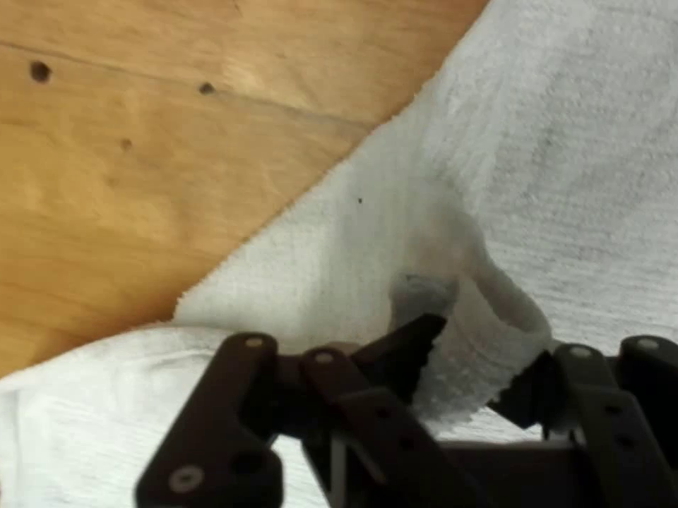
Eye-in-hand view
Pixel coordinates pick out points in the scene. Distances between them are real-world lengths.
point (x=121, y=341) to point (x=575, y=297) dist: 0.218 meters.
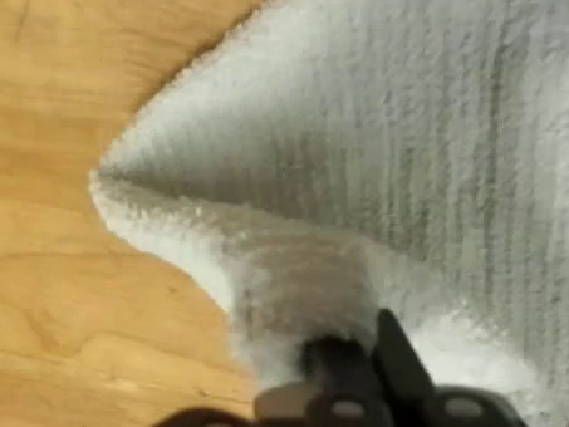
point (x=343, y=339) to point (x=363, y=421) dist: 0.031 meters.
